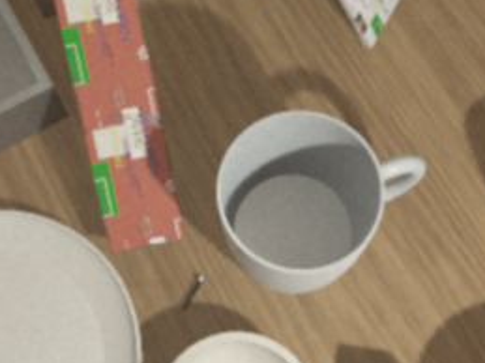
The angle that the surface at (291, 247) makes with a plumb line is 90 deg.
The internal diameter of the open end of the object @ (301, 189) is 8.4 cm.
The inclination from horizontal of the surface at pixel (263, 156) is 87 deg.
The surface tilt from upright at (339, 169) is 4 deg.
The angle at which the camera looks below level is 74 deg.
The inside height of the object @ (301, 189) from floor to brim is 9.7 cm.
